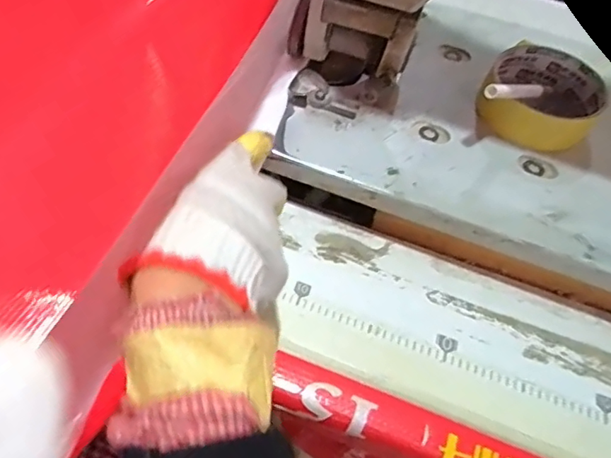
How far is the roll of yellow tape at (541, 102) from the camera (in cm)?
39.1
